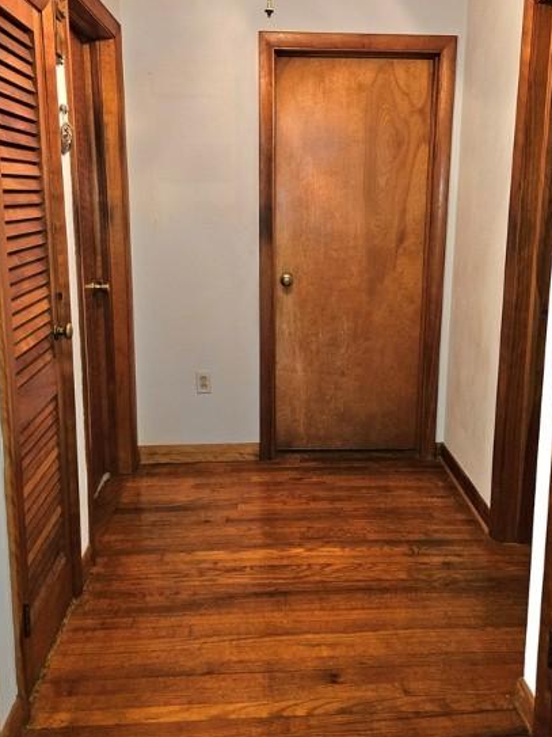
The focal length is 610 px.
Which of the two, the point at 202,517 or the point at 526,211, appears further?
the point at 202,517

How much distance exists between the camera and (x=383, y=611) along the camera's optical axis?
207 centimetres

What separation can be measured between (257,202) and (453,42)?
3.82 feet

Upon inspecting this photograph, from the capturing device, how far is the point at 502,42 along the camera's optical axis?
2253 millimetres

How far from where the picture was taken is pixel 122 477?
3.05m

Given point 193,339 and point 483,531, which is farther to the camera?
point 193,339

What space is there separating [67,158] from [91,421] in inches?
48.9

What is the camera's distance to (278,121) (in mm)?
2821

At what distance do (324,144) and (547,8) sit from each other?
1.13 metres

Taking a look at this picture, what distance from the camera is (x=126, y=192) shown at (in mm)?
2794

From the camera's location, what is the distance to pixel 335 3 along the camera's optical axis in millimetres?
2611

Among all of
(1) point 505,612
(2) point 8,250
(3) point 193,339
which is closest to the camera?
(2) point 8,250

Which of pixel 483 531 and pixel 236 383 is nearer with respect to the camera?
pixel 483 531

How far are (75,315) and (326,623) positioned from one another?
129 centimetres

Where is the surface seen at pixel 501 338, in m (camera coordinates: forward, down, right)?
(2.36, -0.12, 0.89)

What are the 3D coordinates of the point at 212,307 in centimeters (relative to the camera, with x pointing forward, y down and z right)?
(299, -30, -31)

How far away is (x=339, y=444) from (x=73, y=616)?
1.57 meters

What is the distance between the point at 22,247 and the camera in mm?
1633

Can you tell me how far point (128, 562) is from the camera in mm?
2375

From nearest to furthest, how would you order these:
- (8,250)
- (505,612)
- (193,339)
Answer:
(8,250) < (505,612) < (193,339)

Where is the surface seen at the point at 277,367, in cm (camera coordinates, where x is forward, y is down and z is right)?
(313, -1, 1)

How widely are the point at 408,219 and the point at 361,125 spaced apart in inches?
19.8

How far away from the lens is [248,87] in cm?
272
